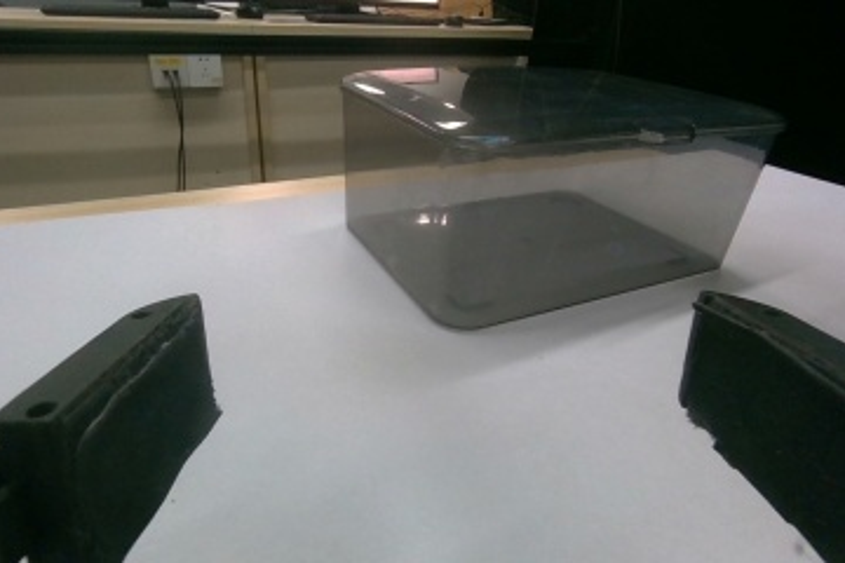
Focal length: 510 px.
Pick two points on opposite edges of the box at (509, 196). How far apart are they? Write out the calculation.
Physical size ≈ 25.3 cm
Endpoints: (345, 202), (753, 189)
Size in pixels = √((753 - 345)² + (202 - 189)²) = 408 px
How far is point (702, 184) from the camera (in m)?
0.282
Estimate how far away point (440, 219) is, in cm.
24.1
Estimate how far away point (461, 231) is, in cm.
23.6
